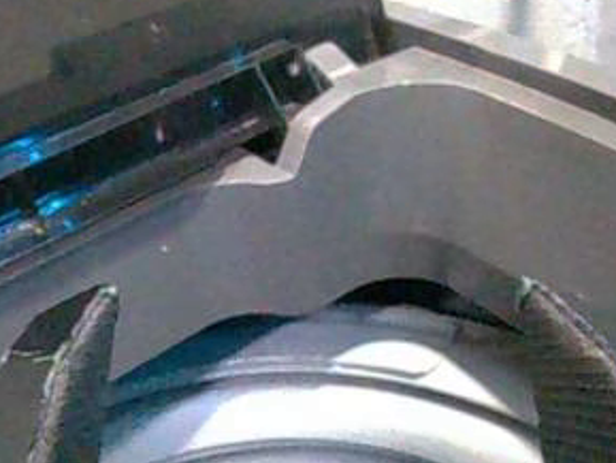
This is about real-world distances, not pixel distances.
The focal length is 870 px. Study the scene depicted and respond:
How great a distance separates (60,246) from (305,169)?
0.096 m

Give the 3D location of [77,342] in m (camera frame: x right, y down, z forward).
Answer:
(-0.024, 0.012, 0.091)

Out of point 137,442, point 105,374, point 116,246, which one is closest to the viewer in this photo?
point 105,374

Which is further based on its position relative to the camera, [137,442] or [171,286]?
[137,442]

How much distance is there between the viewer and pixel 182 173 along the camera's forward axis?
12.69 inches

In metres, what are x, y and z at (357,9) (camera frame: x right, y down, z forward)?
(0.020, -0.094, 0.368)

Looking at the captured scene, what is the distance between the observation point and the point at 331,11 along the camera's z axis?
0.360m

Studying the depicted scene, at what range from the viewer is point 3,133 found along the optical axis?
300 millimetres

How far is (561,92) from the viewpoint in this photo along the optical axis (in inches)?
12.21

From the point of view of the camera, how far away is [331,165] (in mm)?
334

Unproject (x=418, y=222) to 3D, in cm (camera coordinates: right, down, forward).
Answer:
(4.5, -0.4, 36.6)

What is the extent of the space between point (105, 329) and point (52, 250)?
198 mm

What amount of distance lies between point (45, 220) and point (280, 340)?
0.144 m

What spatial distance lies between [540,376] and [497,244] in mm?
252

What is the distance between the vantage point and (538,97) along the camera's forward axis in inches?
12.43

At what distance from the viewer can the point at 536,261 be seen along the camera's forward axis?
34.3cm

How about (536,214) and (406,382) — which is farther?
(406,382)

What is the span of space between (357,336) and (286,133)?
12.2 centimetres

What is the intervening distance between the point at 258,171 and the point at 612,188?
0.122 metres

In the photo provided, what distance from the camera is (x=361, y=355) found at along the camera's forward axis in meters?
0.414

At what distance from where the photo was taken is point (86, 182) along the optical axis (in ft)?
1.032

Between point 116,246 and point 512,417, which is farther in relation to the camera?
point 512,417

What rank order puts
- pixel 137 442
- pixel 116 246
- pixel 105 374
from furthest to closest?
1. pixel 137 442
2. pixel 116 246
3. pixel 105 374
